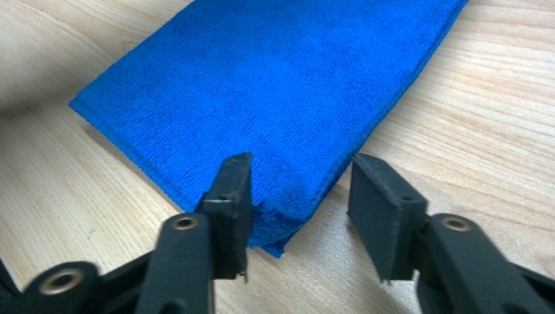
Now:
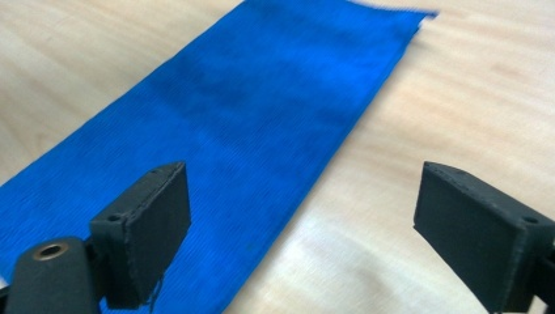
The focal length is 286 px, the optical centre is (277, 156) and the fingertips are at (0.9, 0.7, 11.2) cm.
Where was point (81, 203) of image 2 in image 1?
[184, 88]
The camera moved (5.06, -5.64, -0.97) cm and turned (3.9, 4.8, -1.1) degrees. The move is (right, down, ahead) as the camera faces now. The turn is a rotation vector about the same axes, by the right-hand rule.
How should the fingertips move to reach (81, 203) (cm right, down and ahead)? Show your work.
Same point in image 1: (184, 88)
Lens distortion: small
Corrected for the turn = (184, 88) rotated by (-3.9, -4.8, 1.1) degrees = (159, 104)
Disparity in y = 104 - 203 = -99 px
Pixels from centre = 104 - 156 = -52 px
Depth = (focal length · move down - pixels from centre · move ahead) / disparity = (286 · (-5.64) - (-52) · (-0.97)) / (-99) = (-1613.04 - 50.44) / (-99) = -1663.48 / (-99) = 16.8 cm
Right of the camera = (x - centre x) · depth / focal length = (81 - 277) · 16.8 / 286 = -11.5 cm
Down from the camera = (y - centre y) · depth / focal length = (203 - 156) · 16.8 / 286 = 2.8 cm
From the fingertips = (right, down, depth) - fingertips = (-11.5, 2.8, 16.8) - (0.9, 0.7, 11.2) = (-12.4, 2.1, 5.6) cm
Would the fingertips close on that exact spot? no
